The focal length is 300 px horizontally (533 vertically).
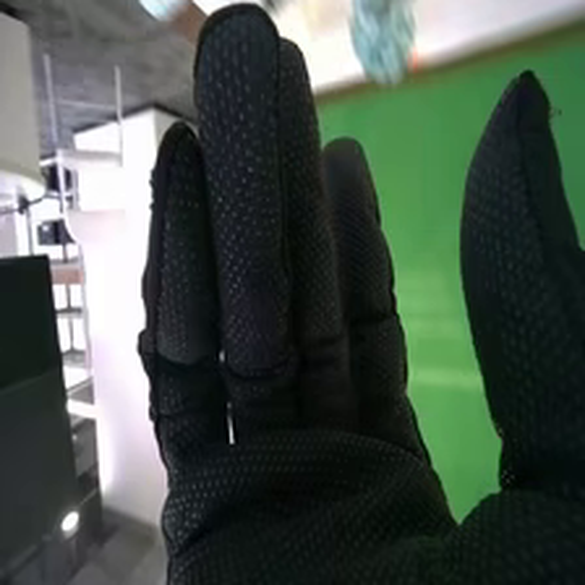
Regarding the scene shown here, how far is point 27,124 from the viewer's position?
1.794 metres

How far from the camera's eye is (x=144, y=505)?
9.832ft

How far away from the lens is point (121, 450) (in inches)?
119.55

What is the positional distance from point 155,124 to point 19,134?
115.0 centimetres

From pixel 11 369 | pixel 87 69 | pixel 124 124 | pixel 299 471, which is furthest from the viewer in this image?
pixel 124 124

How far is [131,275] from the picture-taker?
289.9 cm

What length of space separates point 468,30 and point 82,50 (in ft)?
8.507

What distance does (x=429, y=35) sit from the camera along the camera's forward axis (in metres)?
0.258

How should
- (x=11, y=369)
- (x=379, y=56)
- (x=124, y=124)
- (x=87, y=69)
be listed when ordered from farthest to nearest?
1. (x=124, y=124)
2. (x=87, y=69)
3. (x=11, y=369)
4. (x=379, y=56)

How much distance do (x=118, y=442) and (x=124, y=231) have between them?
127.3 cm

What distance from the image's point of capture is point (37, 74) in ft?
7.272

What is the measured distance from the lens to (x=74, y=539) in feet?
10.147

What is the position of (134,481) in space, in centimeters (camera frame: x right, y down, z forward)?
(-165.7, 110.7, 301.5)

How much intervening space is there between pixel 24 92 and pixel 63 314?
7.808ft

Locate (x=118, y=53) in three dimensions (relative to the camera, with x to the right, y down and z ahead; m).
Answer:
(-1.276, -0.964, 2.111)

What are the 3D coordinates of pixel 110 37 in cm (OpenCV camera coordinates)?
(-125.5, -96.8, 198.7)

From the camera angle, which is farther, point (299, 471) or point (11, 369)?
point (11, 369)

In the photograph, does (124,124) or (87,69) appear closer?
(87,69)

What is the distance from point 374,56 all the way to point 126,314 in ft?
10.654

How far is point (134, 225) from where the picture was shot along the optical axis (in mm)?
2866

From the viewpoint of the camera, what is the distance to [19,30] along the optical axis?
1.798 meters

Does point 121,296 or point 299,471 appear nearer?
point 299,471

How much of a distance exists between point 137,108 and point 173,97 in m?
0.412
